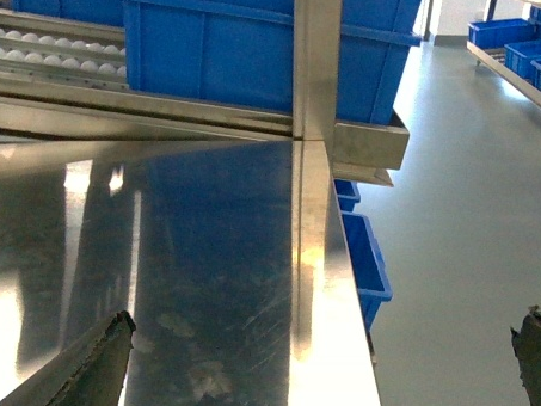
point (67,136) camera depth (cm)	78
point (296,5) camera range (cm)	66
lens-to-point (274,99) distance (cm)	82
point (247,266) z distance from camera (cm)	47
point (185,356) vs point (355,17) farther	point (355,17)
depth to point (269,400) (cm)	33
